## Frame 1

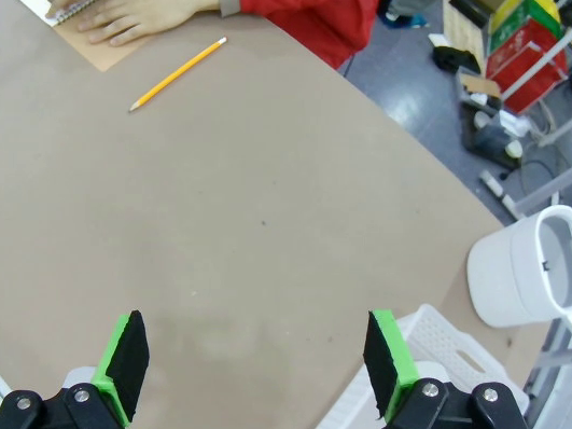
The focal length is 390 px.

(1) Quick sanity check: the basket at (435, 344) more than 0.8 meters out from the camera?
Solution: No
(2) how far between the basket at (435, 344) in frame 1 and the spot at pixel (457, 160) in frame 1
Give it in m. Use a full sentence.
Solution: The Euclidean distance from the basket at (435, 344) in frame 1 to the spot at pixel (457, 160) in frame 1 measures 1.514 meters.
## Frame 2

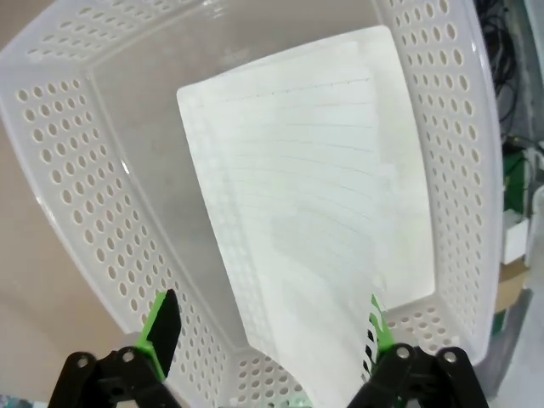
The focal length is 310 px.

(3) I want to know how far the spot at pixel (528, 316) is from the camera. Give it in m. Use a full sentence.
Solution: The depth at the spot at pixel (528, 316) is 1.251 meters.
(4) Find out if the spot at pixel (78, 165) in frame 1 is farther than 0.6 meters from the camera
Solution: No
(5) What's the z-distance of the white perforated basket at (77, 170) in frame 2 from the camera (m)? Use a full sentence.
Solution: The estimated depth of the white perforated basket at (77, 170) in frame 2 from the camera is 0.145 meters.
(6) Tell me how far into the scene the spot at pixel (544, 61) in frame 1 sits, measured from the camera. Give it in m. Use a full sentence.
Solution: Along the camera's viewing axis, the spot at pixel (544, 61) in frame 1 is 1.518 meters out.
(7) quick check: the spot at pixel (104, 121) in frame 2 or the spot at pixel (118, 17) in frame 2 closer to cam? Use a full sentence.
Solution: Checking the spot at pixel (104, 121) in frame 2 against the spot at pixel (118, 17) in frame 2, the one with less depth is the spot at pixel (118, 17) in frame 2.
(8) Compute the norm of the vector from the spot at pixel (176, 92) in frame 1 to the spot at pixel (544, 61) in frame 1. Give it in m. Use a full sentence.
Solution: Going straight from the spot at pixel (176, 92) in frame 1 to the spot at pixel (544, 61) in frame 1 covers 1.847 meters.
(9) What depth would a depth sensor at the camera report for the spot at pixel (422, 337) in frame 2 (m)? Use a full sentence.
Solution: By my estimate, the spot at pixel (422, 337) in frame 2 is 0.208 meters from the camera.
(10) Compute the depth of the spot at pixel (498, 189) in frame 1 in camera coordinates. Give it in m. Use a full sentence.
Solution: The range from the camera to the spot at pixel (498, 189) in frame 1 is 1.688 meters.
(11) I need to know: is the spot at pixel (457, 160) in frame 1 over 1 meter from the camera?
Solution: Yes
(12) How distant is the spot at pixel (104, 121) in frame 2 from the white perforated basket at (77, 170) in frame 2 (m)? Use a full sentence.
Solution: The 3D distance between the white perforated basket at (77, 170) in frame 2 and the spot at pixel (104, 121) in frame 2 comes to 0.047 meters.
